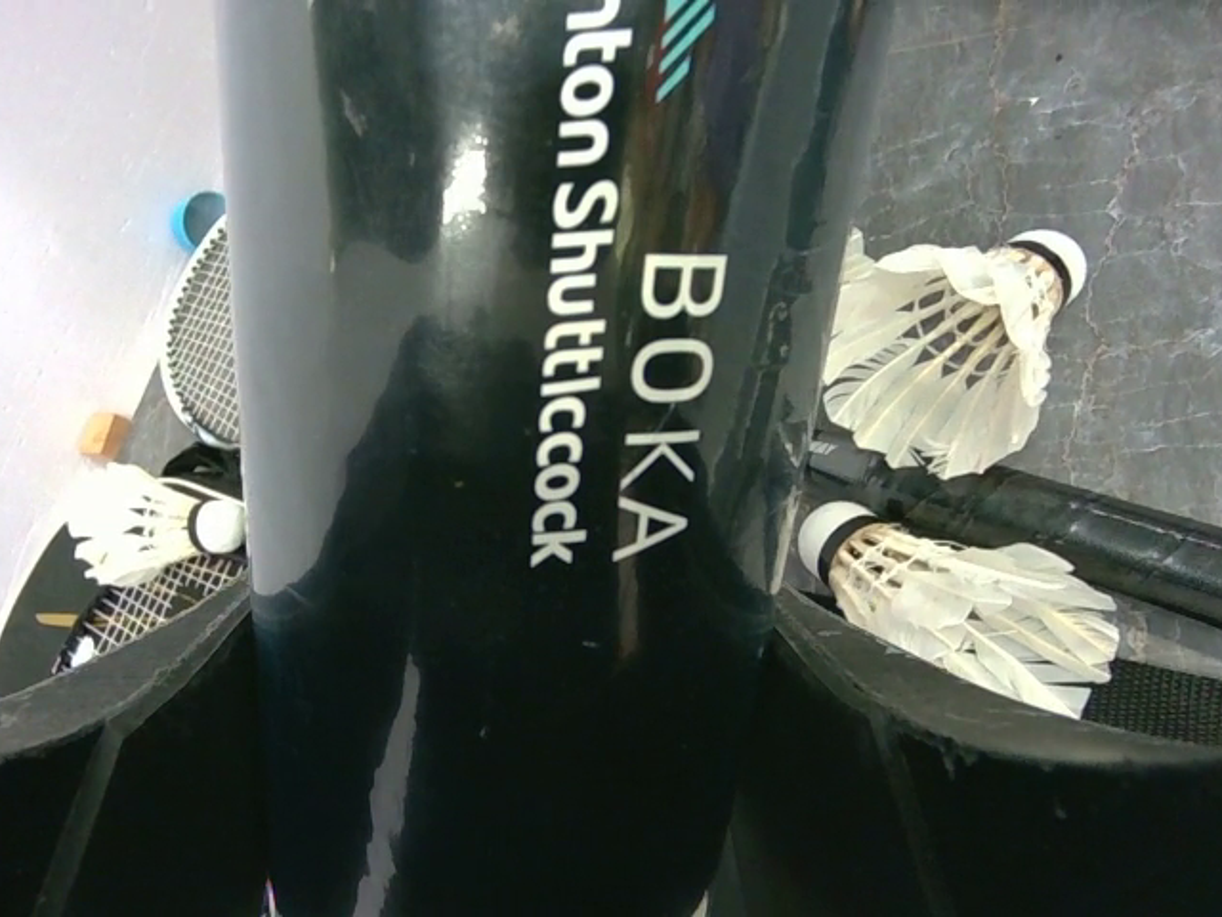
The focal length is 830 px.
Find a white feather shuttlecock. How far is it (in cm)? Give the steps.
Location: (936, 377)
Endpoints: (928, 467), (968, 248)
Span in pixels = √((968 − 928)² + (467 − 248)²) = 223 px
Physical span ≈ 6.4 cm
Depth = focal length × physical span / span in pixels = 830 × 6.4 / 223 = 23.8 cm
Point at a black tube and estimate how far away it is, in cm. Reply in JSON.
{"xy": [514, 163], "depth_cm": 6.4}
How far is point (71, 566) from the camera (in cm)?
50.7
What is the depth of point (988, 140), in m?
0.293
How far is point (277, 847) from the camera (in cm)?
10.5
